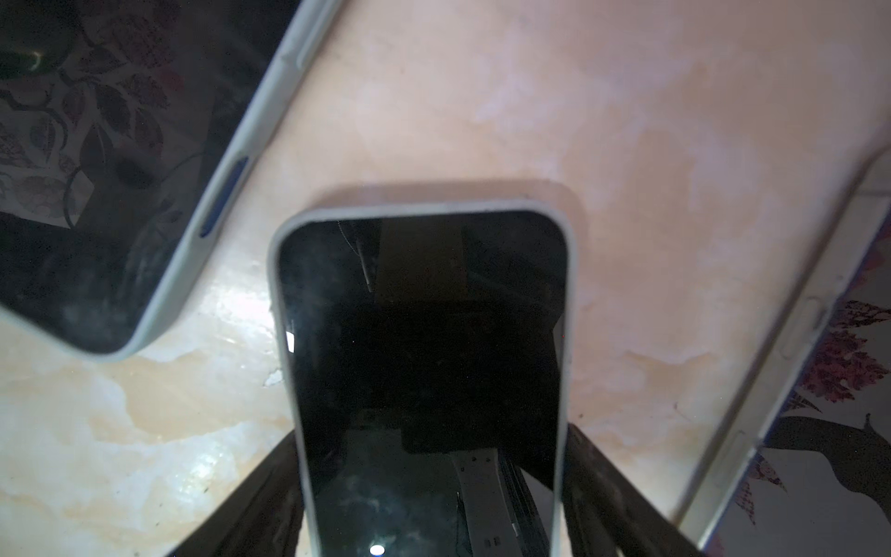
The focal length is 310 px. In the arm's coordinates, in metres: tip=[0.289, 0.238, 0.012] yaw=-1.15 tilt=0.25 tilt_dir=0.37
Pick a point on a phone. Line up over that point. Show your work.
Phone: pixel (419, 296)
Where the gripper would land: (429, 442)
Offset right in the image: about -0.002 m
Offset up in the image: about 0.046 m
Image right, in the arm's axes = (cos(yaw), sin(yaw)) = (cos(-1.15), sin(-1.15)) = (0.408, -0.913)
Image up, in the arm's axes = (-sin(yaw), cos(yaw)) = (0.913, 0.408)
Move = offset right * image right + offset up * image up = -0.002 * (0.408, -0.913) + 0.046 * (0.913, 0.408) = (0.041, 0.021) m
Goal = tip + move = (0.289, 0.238) + (0.041, 0.021) = (0.330, 0.259) m
Length of the move = sqrt(0.041^2 + 0.021^2) = 0.046 m
Lined up before the move (within 0.02 m)? 0.046 >= 0.02, so no
